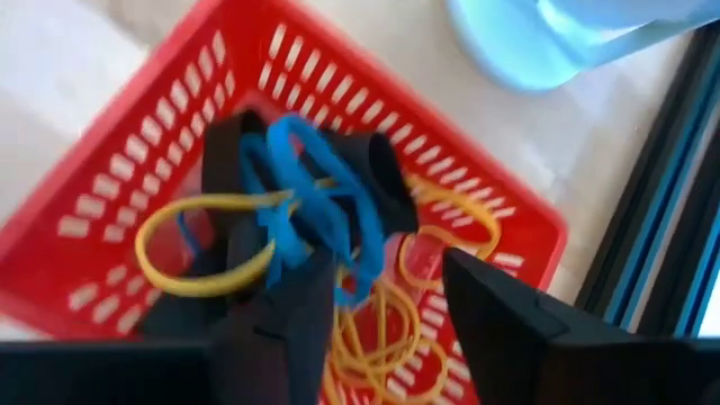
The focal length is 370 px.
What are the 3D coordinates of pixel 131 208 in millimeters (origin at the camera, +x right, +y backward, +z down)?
(-79, -126, 3)

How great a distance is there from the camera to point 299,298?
7.1 cm

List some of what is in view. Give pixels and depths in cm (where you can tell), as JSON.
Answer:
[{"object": "little basket", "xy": [304, 146]}, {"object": "black clip", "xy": [371, 179], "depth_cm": 13.1}, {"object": "blue rubber band", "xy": [309, 208]}]

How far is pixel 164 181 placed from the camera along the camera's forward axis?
0.448ft

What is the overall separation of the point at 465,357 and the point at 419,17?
174 millimetres

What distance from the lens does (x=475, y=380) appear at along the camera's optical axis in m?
0.085

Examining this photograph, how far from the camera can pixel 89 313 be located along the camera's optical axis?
0.099 meters

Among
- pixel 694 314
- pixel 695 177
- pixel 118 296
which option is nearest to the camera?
pixel 118 296

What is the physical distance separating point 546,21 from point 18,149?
0.259 m

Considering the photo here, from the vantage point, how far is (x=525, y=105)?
217mm

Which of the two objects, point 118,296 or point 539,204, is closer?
point 118,296

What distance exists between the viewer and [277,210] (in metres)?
0.110

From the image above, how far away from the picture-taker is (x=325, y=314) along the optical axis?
87 millimetres

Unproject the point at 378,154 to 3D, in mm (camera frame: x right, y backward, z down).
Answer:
(8, -139, -18)

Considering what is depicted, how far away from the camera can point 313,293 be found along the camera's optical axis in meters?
0.075

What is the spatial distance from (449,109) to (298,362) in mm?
167

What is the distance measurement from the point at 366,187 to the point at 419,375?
0.267ft

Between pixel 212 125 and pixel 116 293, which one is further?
pixel 212 125
